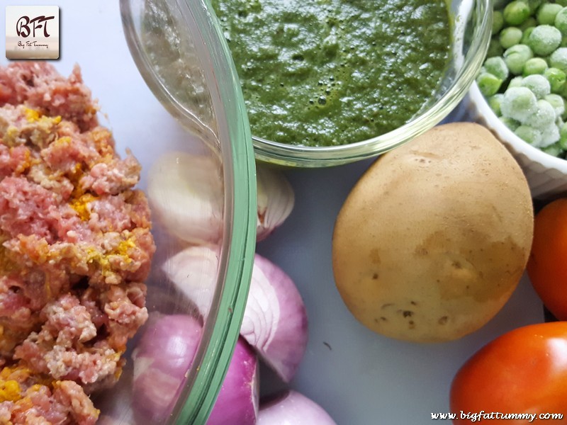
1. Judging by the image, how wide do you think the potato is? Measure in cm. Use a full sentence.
The span of the potato from edge to edge is 6.7 centimetres.
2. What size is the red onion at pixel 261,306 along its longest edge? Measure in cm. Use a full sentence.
The real-world length of the red onion at pixel 261,306 comes to approximately 4.9 centimetres.
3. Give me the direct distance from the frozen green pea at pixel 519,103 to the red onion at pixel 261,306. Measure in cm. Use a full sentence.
The 3D distance between the frozen green pea at pixel 519,103 and the red onion at pixel 261,306 comes to 10.1 centimetres.
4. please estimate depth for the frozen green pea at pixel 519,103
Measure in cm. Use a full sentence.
Along the camera's viewing axis, the frozen green pea at pixel 519,103 is 25.0 centimetres out.
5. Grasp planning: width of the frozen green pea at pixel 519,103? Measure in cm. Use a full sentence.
The breadth of the frozen green pea at pixel 519,103 is about 1.0 centimetres.
